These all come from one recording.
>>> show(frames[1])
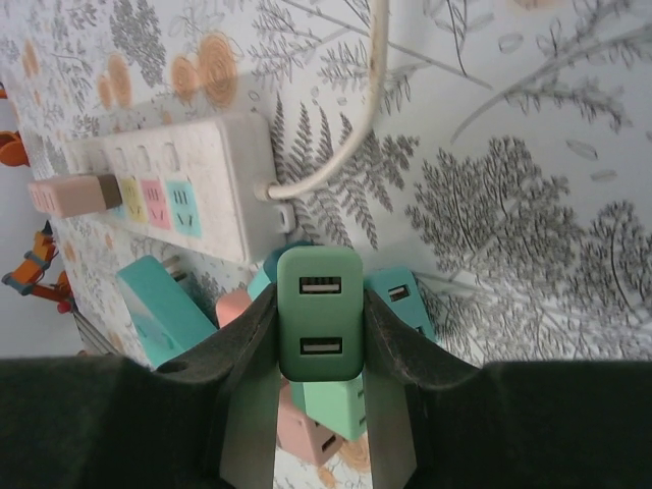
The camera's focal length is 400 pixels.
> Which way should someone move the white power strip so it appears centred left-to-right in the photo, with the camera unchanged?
Right
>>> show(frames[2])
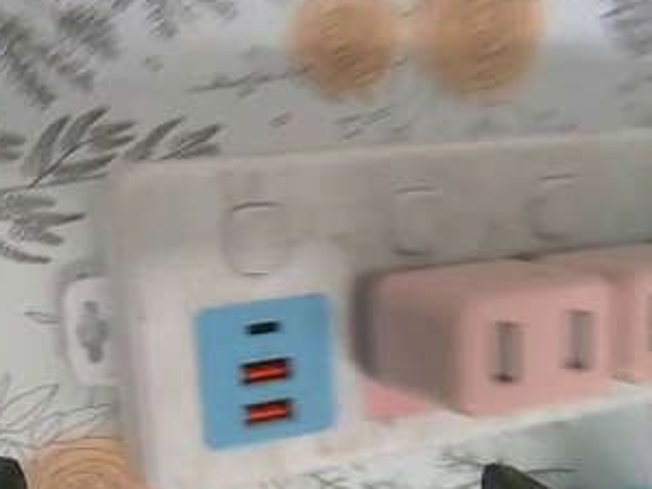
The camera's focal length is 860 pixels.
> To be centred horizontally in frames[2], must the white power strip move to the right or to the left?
Right
